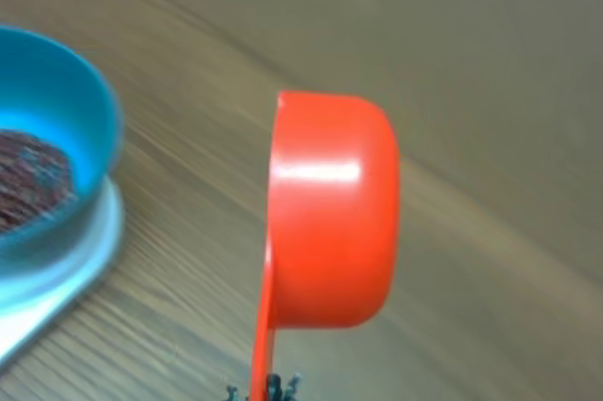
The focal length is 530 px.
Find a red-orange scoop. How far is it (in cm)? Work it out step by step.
Position in the image: (332, 194)
Opposite edges: (267, 252), (393, 264)
Span in pixels = sqrt((393 - 267)^2 + (264 - 252)^2) = 127 px
True span ≈ 2.9 cm
Depth = focal length * true span / span in pixels = 530 * 2.9 / 127 = 12.1 cm
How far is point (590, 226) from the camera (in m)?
0.43
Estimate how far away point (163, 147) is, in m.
0.43
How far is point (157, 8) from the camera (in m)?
0.53
